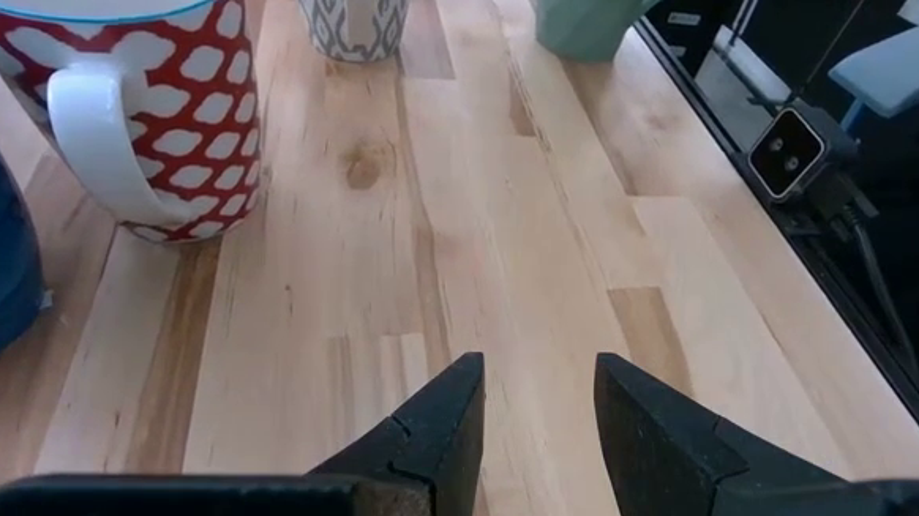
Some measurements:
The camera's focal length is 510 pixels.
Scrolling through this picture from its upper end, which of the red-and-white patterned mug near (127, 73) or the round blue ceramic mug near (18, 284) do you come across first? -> the red-and-white patterned mug
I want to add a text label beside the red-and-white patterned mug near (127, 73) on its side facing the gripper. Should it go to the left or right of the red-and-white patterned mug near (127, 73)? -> right
